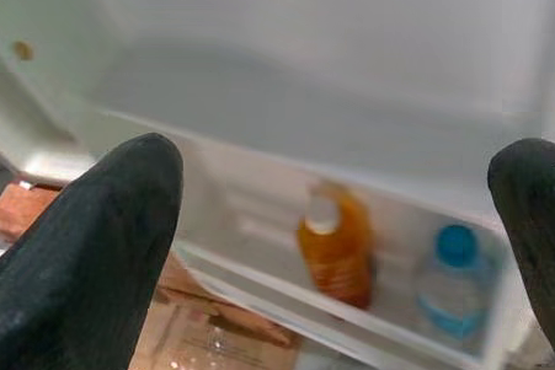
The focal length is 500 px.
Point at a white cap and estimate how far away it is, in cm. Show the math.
Position in the image: (323, 216)
Edge pixels: (322, 197), (322, 234)
Size in the image = 234 − 197 = 37 px
Real size ≈ 3.2 cm
Depth = focal length × real size ÷ size in the image = 500 × 3.2 ÷ 37 = 43.2 cm
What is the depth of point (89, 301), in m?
0.064
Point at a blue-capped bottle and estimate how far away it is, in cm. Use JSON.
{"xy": [451, 279], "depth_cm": 36.8}
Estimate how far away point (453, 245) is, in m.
0.356
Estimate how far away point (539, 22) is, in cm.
20.0
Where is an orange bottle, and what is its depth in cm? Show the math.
Position in the image: (331, 239)
Edge pixels: (302, 255), (366, 247)
Size in the image = √((366 − 302)² + (255 − 247)²) = 64 px
Real size ≈ 5.7 cm
Depth = focal length × real size ÷ size in the image = 500 × 5.7 ÷ 64 = 44.5 cm
